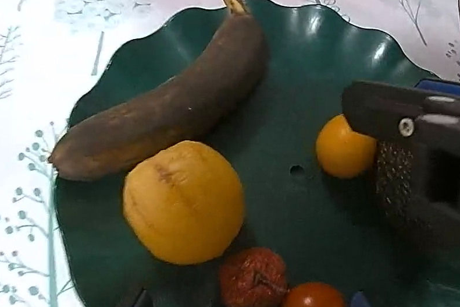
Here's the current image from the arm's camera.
Split the photo with one vertical cut so the small orange seen at [344, 155] and the blackened banana land in different parts: is the small orange seen at [344, 155] in the left or right part?
Answer: right
Of the small orange seen at [344, 155] or the blackened banana, which one would someone be wrong to call the one on the left in this photo?
Answer: the small orange
Where should a text box go to avoid covering the dark green scalloped plate seen at [419, 303], left or right?
Answer: left
Which way would a fan aimed from the wrinkled red lychee at the yellow-orange citrus push the air, right or left as seen by the camera?
Answer: left
When the wrinkled red lychee is pulled away from the yellow-orange citrus, which side of the wrinkled red lychee goes last, left or right?
Answer: left
